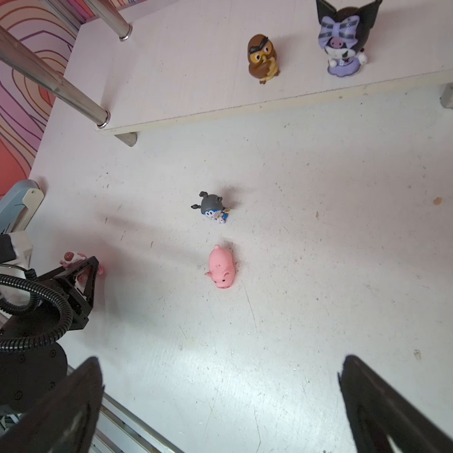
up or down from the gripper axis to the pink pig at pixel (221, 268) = down
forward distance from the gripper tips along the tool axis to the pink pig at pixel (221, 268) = 19.7 cm
